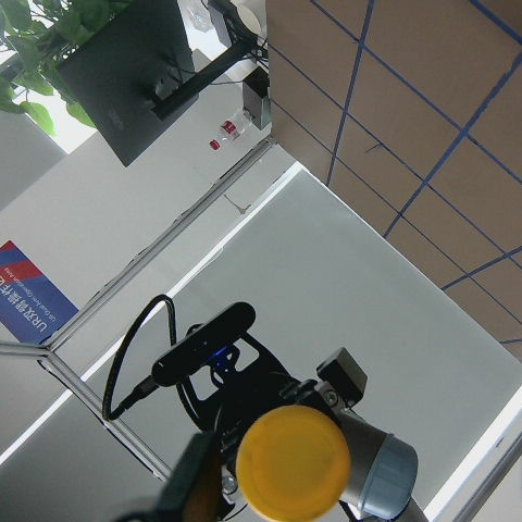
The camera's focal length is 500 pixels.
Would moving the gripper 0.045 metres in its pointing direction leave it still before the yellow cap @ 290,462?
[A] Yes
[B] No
B
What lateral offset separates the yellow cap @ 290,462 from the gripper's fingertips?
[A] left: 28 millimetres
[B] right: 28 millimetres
A
